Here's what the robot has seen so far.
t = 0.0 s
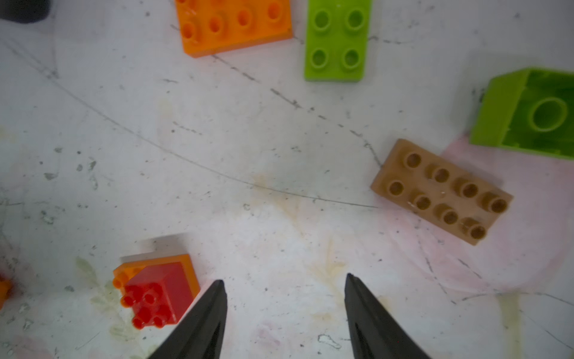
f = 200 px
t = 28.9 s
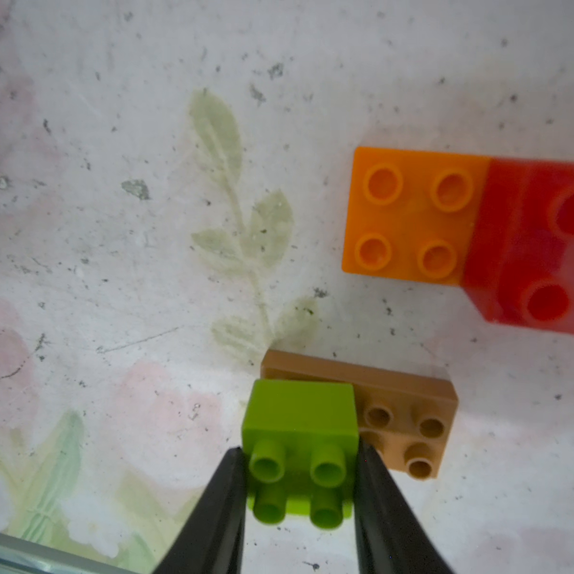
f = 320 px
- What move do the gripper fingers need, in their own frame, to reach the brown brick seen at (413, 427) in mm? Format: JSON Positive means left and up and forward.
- {"left_mm": -37, "up_mm": 3, "forward_mm": 10}
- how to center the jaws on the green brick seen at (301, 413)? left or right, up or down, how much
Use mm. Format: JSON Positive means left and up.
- {"left_mm": -1, "up_mm": 15}
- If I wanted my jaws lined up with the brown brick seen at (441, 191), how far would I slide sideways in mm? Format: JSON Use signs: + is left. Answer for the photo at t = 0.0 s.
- {"left_mm": -87}
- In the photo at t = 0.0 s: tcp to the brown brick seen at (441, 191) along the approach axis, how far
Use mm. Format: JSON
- {"value_mm": 35}
